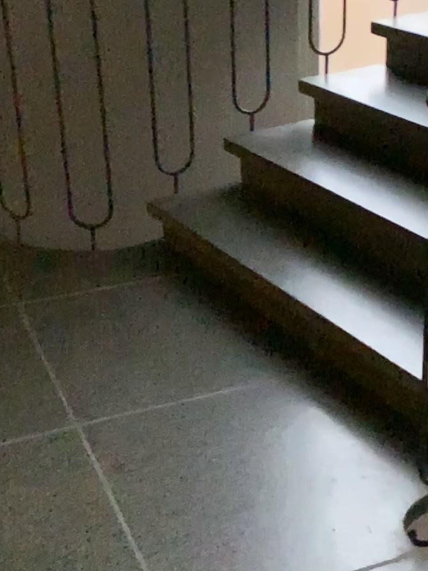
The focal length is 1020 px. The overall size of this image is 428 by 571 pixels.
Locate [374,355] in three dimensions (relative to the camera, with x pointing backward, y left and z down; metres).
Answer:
(-2.44, -0.38, 0.17)

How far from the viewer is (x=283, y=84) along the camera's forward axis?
378cm

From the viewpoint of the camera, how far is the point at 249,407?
8.33 ft

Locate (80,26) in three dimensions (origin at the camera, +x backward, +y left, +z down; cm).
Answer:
(-354, 46, -90)

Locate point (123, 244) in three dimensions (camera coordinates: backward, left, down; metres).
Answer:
(-3.48, 0.31, -0.14)

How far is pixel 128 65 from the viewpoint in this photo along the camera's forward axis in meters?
3.66

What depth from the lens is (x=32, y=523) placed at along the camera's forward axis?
85.1 inches

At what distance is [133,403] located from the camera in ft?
8.45

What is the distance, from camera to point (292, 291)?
2.72 meters

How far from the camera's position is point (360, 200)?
2.91m

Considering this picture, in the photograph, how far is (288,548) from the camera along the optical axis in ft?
6.79

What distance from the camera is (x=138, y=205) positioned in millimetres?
3542
